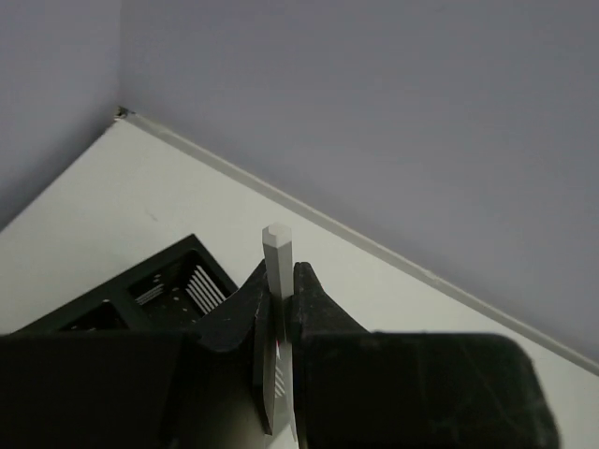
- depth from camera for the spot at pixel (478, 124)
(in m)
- Around 0.464 meters.
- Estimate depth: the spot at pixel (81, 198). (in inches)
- It's roughly 18.9 inches from the lens.
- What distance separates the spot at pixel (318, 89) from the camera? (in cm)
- The spot at pixel (318, 89) sits about 48.9 centimeters away.
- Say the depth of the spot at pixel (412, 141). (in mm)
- Its depth is about 510 millimeters.
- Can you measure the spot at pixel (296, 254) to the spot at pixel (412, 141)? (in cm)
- They're about 24.3 centimeters apart.
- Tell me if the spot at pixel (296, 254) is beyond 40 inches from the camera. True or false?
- False
